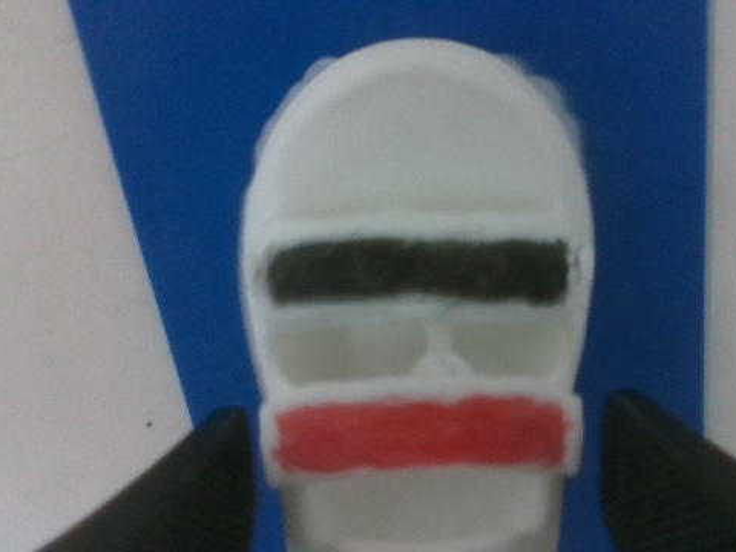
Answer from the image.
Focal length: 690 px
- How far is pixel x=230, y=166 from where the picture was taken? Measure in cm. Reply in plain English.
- Pixel x=230, y=166 lies at roughly 13 cm from the camera.
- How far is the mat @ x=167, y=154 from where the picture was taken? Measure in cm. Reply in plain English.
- The mat @ x=167, y=154 lies at roughly 13 cm from the camera.
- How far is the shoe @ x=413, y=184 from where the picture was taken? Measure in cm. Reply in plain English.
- The shoe @ x=413, y=184 lies at roughly 10 cm from the camera.
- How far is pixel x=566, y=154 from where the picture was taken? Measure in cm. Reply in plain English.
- Pixel x=566, y=154 lies at roughly 11 cm from the camera.
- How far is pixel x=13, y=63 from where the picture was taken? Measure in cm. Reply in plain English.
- Pixel x=13, y=63 lies at roughly 12 cm from the camera.
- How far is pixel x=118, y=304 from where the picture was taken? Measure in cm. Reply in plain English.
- Pixel x=118, y=304 lies at roughly 14 cm from the camera.
